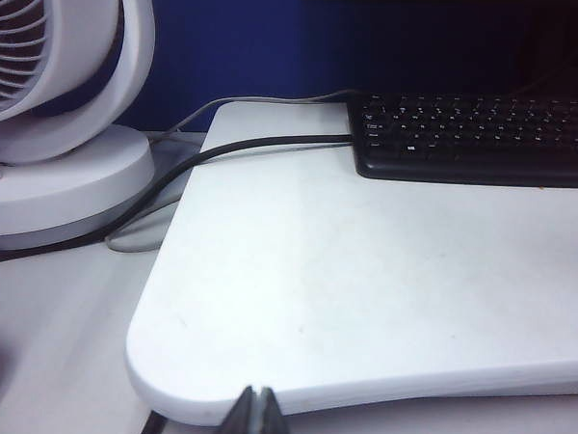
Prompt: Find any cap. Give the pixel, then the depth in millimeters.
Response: I can't spot any cap.

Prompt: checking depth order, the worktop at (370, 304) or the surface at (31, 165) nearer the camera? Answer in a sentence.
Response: In the comparison between the worktop at (370, 304) and the surface at (31, 165), the closer to the camera is the worktop at (370, 304).

